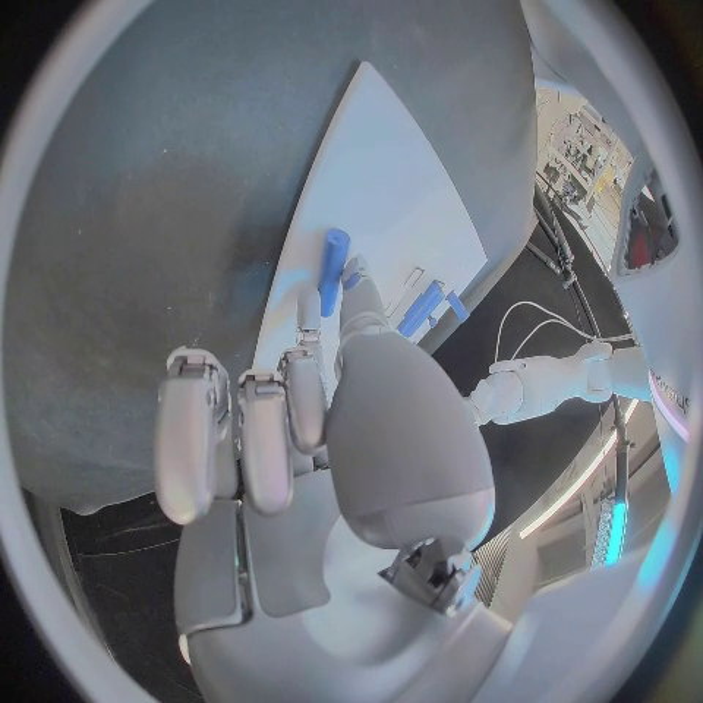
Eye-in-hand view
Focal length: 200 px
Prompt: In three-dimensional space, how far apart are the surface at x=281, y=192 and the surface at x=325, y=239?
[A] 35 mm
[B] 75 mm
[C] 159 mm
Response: A

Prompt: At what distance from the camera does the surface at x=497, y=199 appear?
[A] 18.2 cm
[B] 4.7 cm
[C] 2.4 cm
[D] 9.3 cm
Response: A

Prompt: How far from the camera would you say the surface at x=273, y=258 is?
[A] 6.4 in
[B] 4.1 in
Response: B

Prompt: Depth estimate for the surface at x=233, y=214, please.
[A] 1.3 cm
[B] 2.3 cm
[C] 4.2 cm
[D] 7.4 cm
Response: D

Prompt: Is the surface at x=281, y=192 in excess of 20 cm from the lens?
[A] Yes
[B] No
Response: B

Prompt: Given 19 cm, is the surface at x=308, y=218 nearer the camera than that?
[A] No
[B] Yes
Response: B

